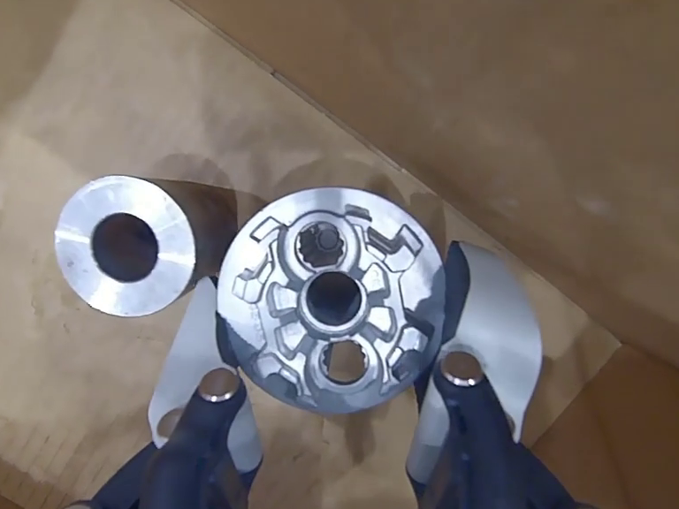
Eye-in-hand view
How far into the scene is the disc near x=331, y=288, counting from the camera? approx. 4.1 inches
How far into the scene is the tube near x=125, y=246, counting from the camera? approx. 4.8 inches
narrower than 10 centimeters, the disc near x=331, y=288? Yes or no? yes
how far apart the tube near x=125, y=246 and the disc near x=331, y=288 approx. 2.5 inches
